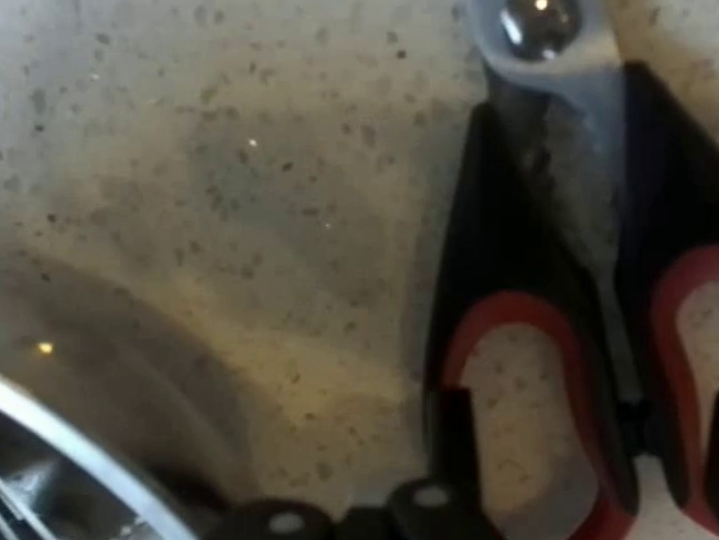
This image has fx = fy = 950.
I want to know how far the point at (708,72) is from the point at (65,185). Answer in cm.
12.9 cm
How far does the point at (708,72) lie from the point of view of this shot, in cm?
It's about 16.8 cm away.
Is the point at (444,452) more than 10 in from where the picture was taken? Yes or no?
No
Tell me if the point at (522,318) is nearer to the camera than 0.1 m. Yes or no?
No
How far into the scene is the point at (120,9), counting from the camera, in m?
That's 0.184 m.
